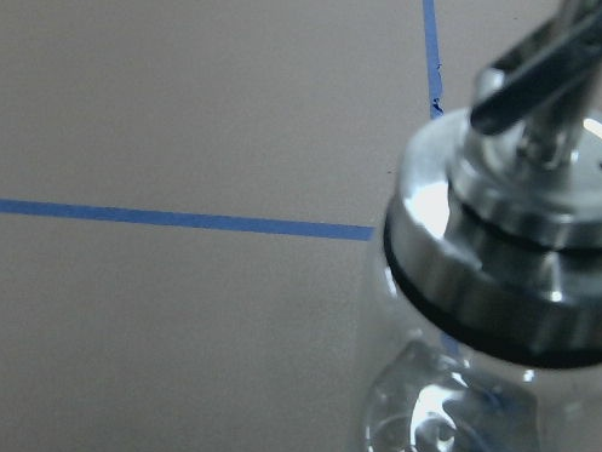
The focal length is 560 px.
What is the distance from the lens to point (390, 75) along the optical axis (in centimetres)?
41.6

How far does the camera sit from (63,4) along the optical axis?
1.586 ft

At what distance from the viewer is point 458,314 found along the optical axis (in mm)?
92

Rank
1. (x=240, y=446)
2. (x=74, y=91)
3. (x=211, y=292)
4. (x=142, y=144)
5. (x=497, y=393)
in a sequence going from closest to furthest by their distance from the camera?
(x=497, y=393) → (x=240, y=446) → (x=211, y=292) → (x=142, y=144) → (x=74, y=91)

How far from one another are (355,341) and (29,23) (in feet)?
1.254

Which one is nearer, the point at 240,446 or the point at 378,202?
the point at 240,446

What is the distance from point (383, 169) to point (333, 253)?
7.6 cm

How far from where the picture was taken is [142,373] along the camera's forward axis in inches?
9.90

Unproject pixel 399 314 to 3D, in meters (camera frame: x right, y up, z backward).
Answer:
(0.020, -0.018, -0.114)

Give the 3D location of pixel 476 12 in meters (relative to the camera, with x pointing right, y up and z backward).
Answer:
(0.155, 0.188, -0.485)

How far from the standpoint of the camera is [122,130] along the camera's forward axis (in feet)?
1.208

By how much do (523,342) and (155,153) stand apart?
30.0cm

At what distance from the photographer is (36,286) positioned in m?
0.283

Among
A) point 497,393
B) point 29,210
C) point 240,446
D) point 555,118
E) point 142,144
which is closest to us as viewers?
point 555,118

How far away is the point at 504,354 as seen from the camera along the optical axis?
0.300ft

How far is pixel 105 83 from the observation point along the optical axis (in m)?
0.404

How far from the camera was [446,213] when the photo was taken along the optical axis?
91 mm

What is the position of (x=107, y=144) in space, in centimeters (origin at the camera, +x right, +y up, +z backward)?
(-12.1, 5.1, -35.8)

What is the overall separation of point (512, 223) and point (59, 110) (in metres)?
0.362

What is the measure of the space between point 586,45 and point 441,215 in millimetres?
33

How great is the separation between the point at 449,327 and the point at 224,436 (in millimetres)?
164

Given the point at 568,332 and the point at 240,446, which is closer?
the point at 568,332

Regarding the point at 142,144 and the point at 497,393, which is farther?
the point at 142,144
